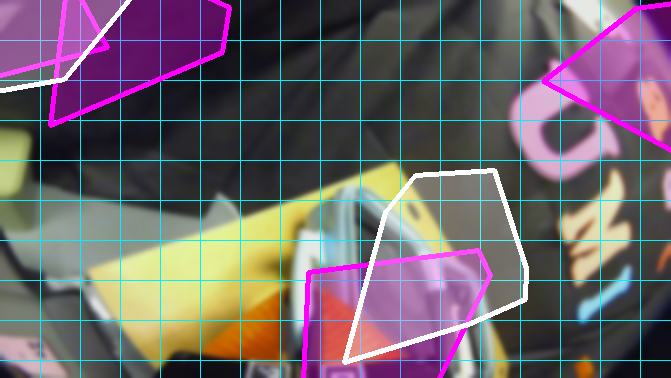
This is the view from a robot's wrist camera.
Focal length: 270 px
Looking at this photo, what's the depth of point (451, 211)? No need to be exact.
28 inches
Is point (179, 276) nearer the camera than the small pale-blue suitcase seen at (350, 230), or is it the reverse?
Point (179, 276)
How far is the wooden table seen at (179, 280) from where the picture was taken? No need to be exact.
6 inches
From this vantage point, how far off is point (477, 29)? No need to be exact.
21 inches
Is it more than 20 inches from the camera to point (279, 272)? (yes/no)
No
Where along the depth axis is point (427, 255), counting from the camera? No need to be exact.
14 inches
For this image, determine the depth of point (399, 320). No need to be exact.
10 inches
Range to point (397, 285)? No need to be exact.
11 inches
